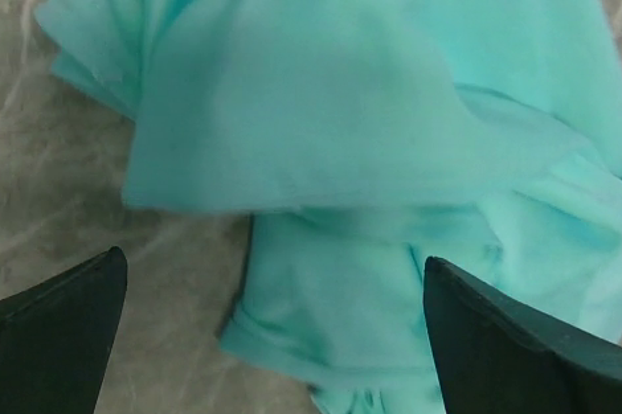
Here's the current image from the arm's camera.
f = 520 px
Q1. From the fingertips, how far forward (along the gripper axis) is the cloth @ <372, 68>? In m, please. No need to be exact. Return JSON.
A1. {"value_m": 0.07}

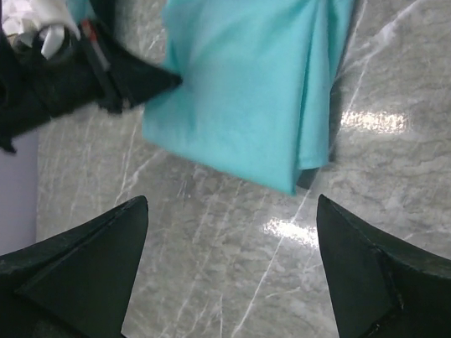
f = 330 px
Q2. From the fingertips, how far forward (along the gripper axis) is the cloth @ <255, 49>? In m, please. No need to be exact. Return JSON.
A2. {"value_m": 0.21}

